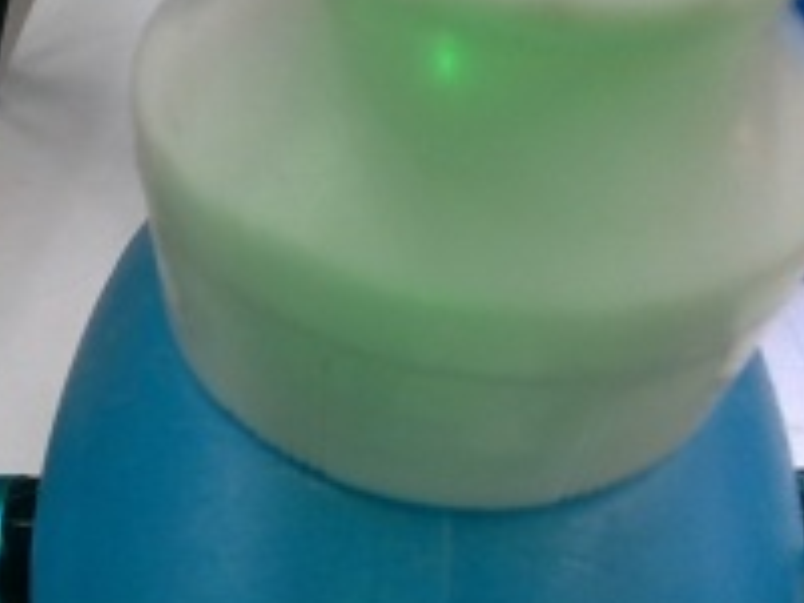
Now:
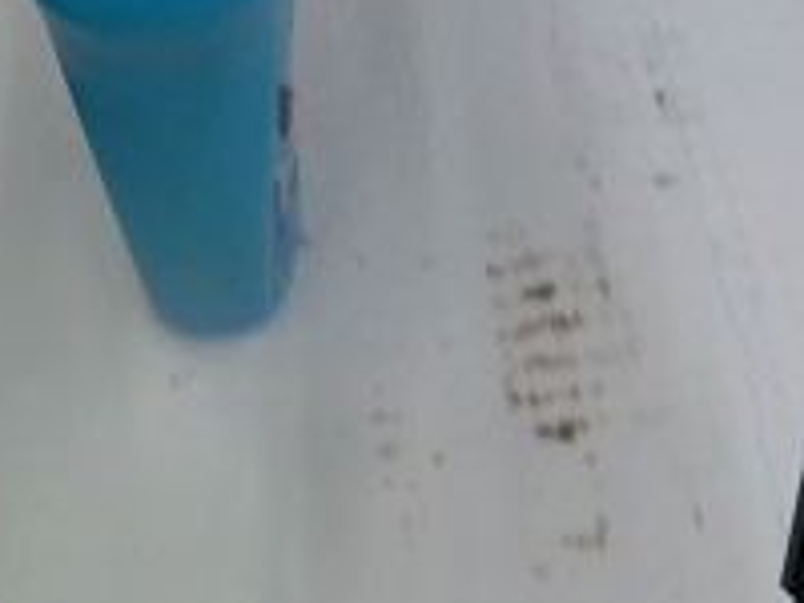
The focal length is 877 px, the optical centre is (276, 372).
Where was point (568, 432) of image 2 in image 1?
out of view
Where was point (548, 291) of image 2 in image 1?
out of view
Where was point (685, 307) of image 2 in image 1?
out of view
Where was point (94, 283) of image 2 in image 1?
out of view
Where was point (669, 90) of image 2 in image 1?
out of view
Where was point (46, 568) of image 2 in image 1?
out of view
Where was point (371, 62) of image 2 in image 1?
out of view
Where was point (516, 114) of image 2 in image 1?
out of view
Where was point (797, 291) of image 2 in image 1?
out of view
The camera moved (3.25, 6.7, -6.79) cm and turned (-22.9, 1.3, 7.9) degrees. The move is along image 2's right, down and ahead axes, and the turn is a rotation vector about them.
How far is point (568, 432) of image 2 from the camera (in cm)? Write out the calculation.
Match in image 1: out of view, so can't triangulate
Depth: about 27.0 cm
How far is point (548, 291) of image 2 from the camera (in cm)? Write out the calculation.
Match in image 1: out of view, so can't triangulate
Depth: about 28.2 cm
